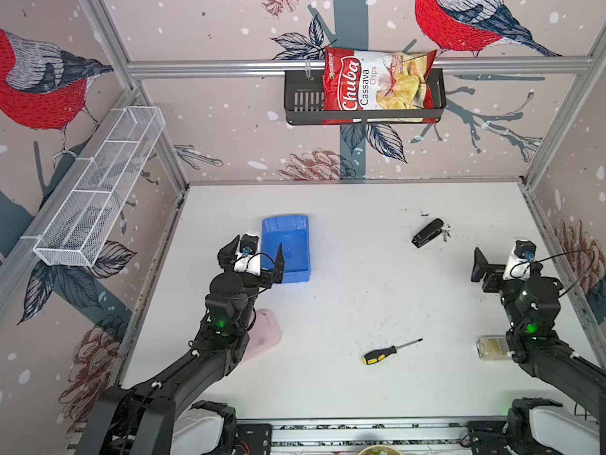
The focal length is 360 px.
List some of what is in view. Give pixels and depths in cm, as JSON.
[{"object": "yellow black handled screwdriver", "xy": [377, 355], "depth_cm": 84.5}, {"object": "black stapler", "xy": [433, 230], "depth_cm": 106.0}, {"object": "red cassava chips bag", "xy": [361, 86], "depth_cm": 89.3}]
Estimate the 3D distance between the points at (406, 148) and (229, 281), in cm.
75.9
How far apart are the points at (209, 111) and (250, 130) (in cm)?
12.6
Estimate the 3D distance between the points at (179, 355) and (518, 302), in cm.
60.4
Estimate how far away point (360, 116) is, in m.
0.906
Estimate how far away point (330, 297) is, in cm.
96.8
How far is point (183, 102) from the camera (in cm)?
105.1
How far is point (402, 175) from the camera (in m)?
1.253
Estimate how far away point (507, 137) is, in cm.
115.0
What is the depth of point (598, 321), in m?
0.967
